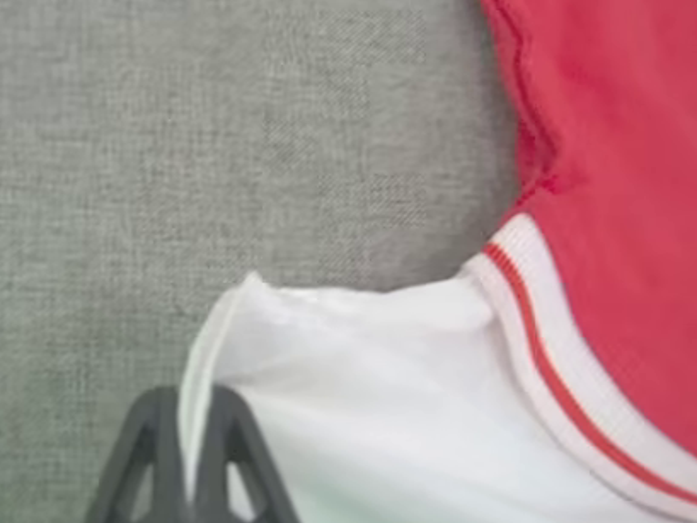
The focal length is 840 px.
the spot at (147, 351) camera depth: 149 mm
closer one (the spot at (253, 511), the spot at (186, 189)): the spot at (253, 511)
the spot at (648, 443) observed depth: 170 mm
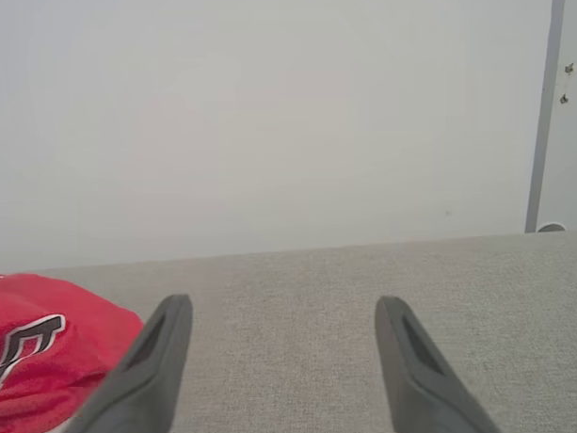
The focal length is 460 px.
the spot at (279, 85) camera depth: 568 mm
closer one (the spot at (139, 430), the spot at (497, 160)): the spot at (139, 430)
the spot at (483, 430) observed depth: 71 mm
